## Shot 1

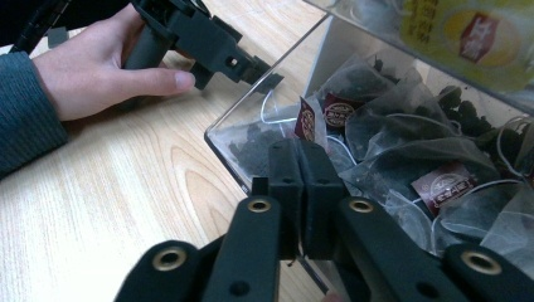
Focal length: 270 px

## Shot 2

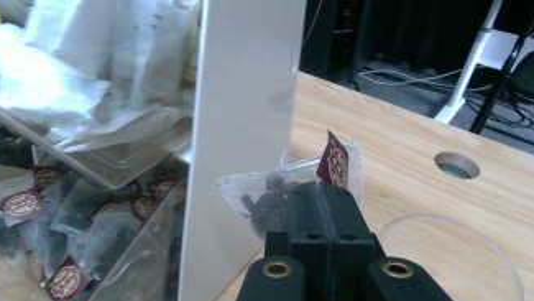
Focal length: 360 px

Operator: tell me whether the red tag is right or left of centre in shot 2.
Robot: left
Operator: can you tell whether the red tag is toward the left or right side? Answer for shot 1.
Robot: right
